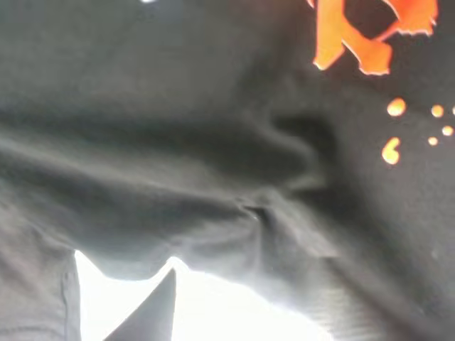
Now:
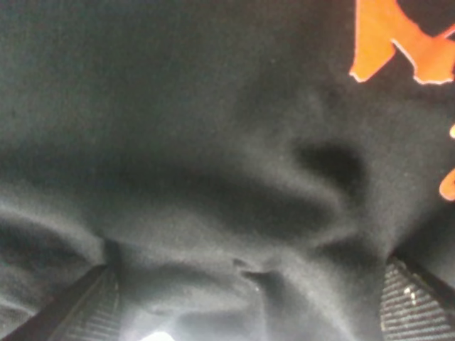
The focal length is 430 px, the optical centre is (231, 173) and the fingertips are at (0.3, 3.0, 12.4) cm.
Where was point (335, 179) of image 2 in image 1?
[307, 140]
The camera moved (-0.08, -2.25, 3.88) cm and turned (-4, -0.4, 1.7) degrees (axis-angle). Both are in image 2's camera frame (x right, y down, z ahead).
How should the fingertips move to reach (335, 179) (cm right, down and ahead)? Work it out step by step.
In image 1: (307, 140)
Lens distortion: small
With the camera's turn undone = (307, 140) rotated by (4, 0.4, -1.7) degrees = (309, 107)
Parallax in y = 107 - 179 = -72 px
Pixels from centre = 107 - 173 = -66 px
Depth = (focal length * move down - pixels from centre * move ahead) / parallax = (430 * (-2.25) - (-66) * 3.88) / (-72) = (-967.5 - (-256.08)) / (-72) = -711.42 / (-72) = 9.9 cm
Right of the camera = (x - centre x) * depth / focal length = (335 - 231) * 9.9 / 430 = 2.4 cm
Down from the camera = (y - centre y) * depth / focal length = (179 - 173) * 9.9 / 430 = 0.1 cm
From the fingertips = (right, down, depth) - fingertips = (2.4, 0.1, 9.9) - (0.3, 3.0, 12.4) = (2.1, -2.9, -2.5) cm
If I closed now, would that point be between the fingertips? no
